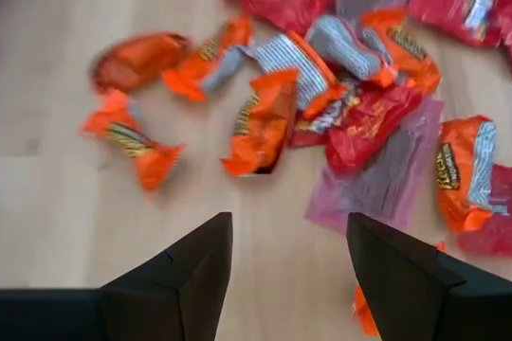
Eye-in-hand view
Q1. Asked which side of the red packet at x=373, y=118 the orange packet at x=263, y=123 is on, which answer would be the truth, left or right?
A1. left

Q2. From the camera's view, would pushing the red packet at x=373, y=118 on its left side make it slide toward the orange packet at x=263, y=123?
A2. no

